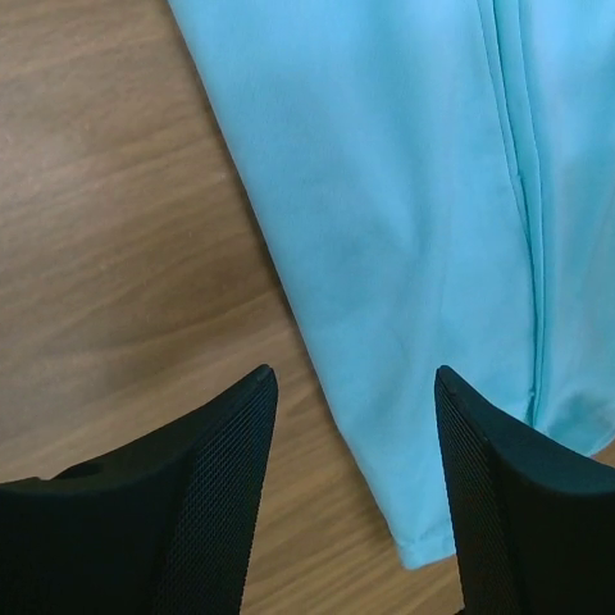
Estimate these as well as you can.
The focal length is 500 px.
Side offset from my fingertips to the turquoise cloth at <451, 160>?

right: 0.040 metres

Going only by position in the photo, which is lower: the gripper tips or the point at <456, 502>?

the point at <456, 502>

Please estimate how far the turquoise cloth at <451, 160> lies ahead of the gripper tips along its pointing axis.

0.105 metres

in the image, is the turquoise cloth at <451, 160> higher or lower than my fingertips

higher

